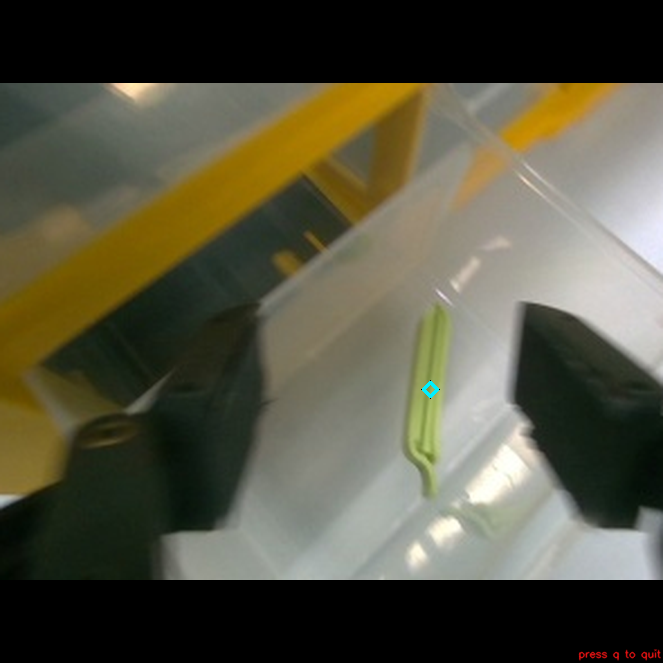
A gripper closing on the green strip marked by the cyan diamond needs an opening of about 1.4 centimeters.
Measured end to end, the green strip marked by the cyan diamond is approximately 6.2 centimeters.
